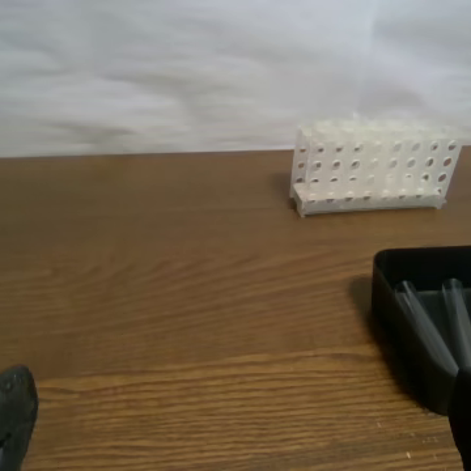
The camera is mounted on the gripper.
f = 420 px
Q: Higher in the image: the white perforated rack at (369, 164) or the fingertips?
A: the white perforated rack at (369, 164)
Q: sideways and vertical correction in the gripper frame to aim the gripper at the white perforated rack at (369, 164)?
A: right: 5.1 in; down: 2.3 in
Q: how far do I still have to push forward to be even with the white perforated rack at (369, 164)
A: 15.0 in
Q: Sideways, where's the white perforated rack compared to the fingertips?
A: right: 5.1 in
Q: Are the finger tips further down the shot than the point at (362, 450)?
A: no
